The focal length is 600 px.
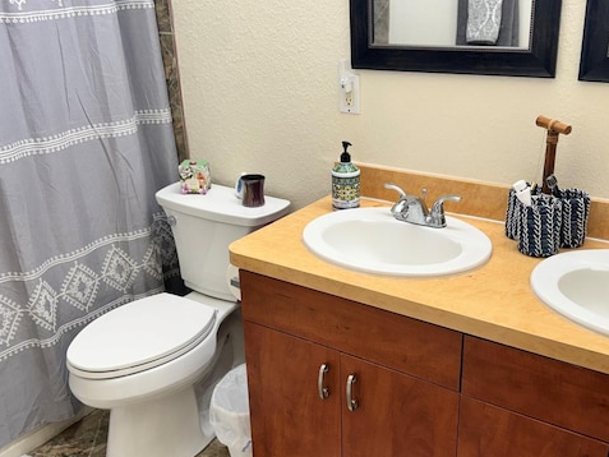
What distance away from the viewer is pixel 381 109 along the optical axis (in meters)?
1.68

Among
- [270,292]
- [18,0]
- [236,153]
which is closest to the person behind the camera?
[270,292]

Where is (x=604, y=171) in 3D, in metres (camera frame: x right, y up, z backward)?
(0.72, 0.14, -1.40)

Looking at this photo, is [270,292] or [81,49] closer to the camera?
[270,292]

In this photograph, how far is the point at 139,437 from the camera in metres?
1.83

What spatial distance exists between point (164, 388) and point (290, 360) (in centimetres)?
47

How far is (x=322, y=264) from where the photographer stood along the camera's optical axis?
1.35 m

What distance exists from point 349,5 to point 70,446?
1.66m

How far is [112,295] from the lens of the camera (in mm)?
2080

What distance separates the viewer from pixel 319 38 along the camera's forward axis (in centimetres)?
172

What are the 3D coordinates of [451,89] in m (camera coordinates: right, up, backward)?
(0.38, 0.36, -1.54)

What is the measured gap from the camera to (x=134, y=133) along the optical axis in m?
2.01

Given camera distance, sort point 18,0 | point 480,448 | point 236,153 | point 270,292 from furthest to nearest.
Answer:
point 236,153, point 18,0, point 270,292, point 480,448

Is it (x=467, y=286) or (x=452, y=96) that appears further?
(x=452, y=96)

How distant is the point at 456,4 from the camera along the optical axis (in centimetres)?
148

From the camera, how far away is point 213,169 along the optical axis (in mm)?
2119

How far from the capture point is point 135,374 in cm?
168

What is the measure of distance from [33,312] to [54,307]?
66mm

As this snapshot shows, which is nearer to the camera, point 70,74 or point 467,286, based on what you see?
point 467,286

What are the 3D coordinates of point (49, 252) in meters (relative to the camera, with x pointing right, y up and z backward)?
(-0.77, -0.07, -1.87)

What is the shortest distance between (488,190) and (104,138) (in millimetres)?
1191

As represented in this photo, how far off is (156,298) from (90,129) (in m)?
0.57

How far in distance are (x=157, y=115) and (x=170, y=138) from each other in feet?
0.29
